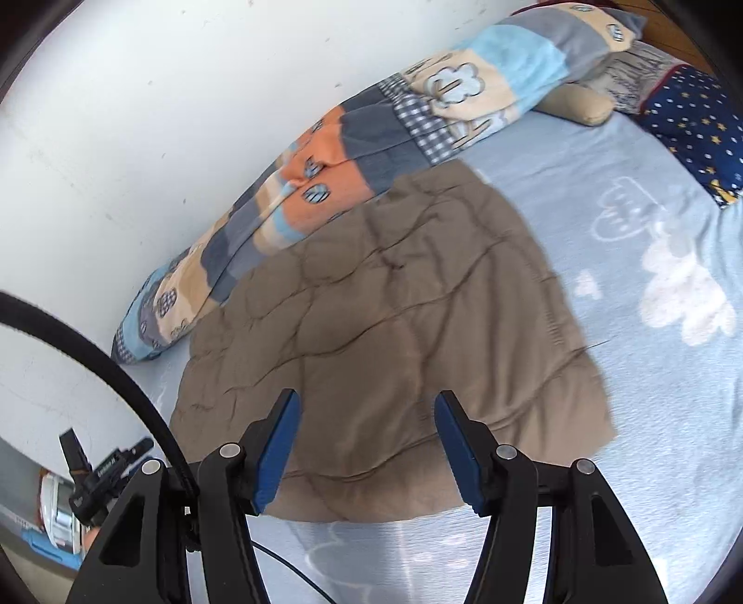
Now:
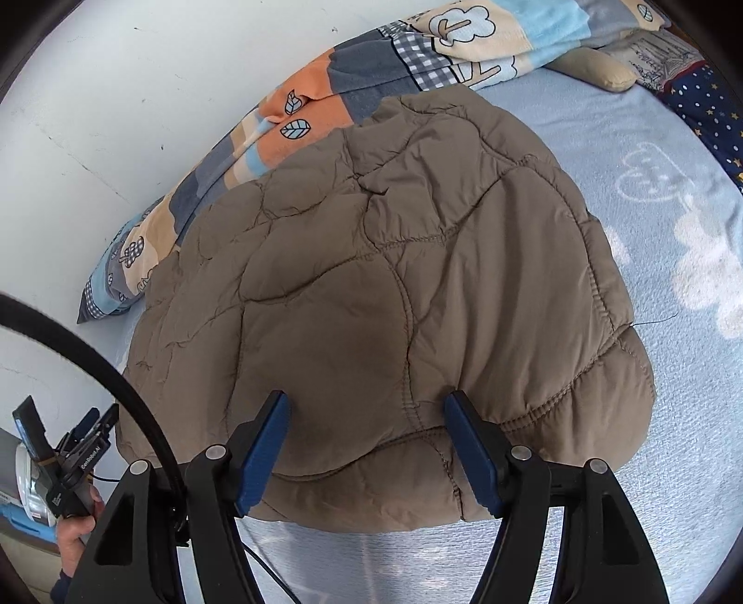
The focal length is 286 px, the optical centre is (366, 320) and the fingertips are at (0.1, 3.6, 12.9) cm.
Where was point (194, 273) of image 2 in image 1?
[247, 329]
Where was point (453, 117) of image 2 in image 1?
[452, 199]
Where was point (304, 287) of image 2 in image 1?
[350, 343]
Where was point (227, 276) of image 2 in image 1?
[283, 334]
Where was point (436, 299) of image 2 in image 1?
[441, 342]
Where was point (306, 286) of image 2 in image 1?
[351, 343]
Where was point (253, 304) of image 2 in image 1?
[311, 356]
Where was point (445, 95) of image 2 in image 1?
[445, 175]
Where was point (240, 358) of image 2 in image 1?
[304, 398]
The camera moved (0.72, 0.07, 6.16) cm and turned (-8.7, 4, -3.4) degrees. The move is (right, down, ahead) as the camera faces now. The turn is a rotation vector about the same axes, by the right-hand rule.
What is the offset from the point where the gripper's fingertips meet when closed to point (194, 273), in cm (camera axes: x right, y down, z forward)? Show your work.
In image 1: (247, 329)
Lens distortion: too large to triangulate
Depth ≈ 24.8 cm
Right of the camera ≈ -17.3 cm
Down from the camera ≈ -4.7 cm
From the fingertips = (right, down, depth) − fingertips = (-17.3, -4.7, 24.8) − (0.1, 3.6, 12.9) = (-17.4, -8.3, 11.9) cm
Is that point where the fingertips would close? no
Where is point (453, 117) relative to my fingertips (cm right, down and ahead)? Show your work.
In image 1: (452, 199)
Lens distortion: too large to triangulate
Depth ≈ 15.8 cm
Right of the camera ≈ 6.2 cm
Down from the camera ≈ -14.3 cm
From the fingertips = (right, down, depth) − fingertips = (6.2, -14.3, 15.8) − (0.1, 3.6, 12.9) = (6.1, -17.9, 2.9) cm
Is that point where the fingertips would close? no
